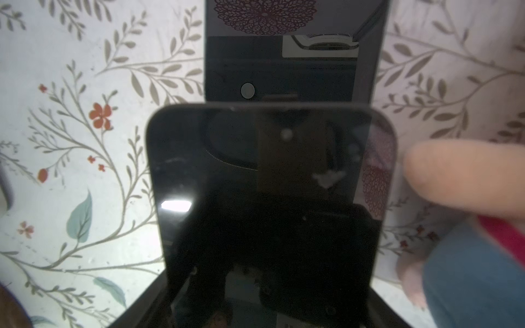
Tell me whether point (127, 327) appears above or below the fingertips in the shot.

below

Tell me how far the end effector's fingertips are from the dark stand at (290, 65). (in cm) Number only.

9.0

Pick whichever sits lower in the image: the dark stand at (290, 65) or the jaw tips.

the jaw tips

